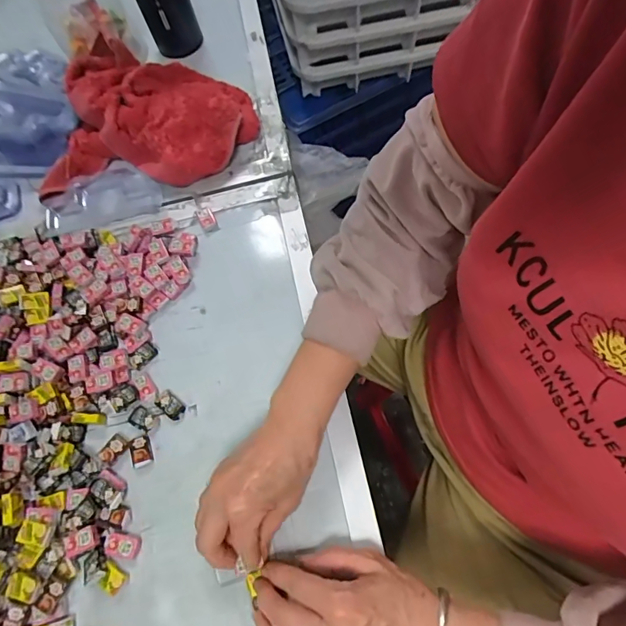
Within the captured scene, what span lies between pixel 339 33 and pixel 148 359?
2.038 ft

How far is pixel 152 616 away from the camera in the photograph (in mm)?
360

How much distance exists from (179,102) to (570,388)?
1.582 feet

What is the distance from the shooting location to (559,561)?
0.38 meters

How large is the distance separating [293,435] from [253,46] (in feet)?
1.71

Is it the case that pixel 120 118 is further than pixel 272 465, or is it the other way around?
pixel 120 118

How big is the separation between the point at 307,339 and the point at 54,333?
261mm

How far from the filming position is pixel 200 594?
1.202ft

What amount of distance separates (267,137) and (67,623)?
1.678 ft

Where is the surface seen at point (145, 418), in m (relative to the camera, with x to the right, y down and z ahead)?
(-0.158, 0.100, 0.418)

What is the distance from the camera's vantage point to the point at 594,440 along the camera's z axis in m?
0.22

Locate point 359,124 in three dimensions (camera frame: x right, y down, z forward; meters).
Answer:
(0.095, -0.384, 0.905)

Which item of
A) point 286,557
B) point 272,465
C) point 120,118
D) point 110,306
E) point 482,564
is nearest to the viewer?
point 272,465

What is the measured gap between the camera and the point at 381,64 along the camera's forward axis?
0.80 metres

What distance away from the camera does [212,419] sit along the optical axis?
1.372 feet

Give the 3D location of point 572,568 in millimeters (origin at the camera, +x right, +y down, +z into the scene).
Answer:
(219, 215, 374)

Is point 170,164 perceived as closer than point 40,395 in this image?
No

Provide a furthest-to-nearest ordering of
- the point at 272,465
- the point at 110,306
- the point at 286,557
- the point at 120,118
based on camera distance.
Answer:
the point at 120,118, the point at 110,306, the point at 286,557, the point at 272,465

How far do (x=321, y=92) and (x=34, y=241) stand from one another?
1.906 ft

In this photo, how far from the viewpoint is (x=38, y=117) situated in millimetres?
509

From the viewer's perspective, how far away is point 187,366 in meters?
0.44

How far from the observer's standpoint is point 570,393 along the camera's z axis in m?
0.23

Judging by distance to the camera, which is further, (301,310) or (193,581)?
(301,310)
